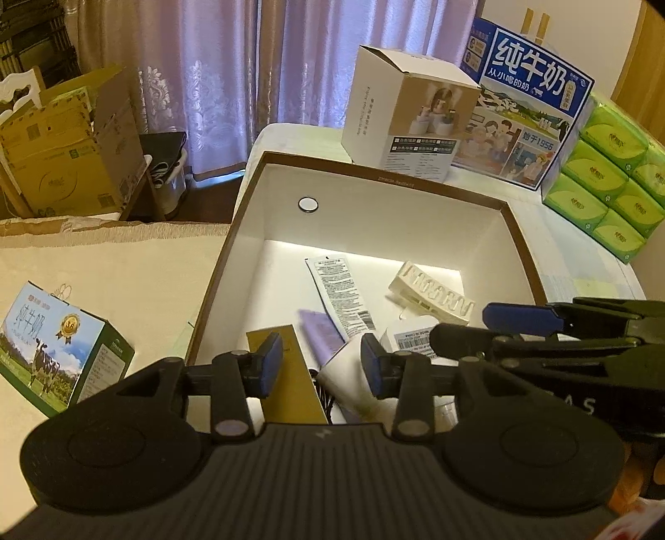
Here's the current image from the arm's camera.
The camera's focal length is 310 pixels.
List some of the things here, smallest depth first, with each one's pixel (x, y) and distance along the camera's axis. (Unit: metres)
- purple pouch: [324, 339], 0.266 m
- white packet: [342, 300], 0.306 m
- white storage box: [292, 209], 0.310 m
- white cardboard box: [407, 113], 0.343 m
- blue milk carton box: [530, 99], 0.380 m
- green milk carton box: [567, 198], 0.453 m

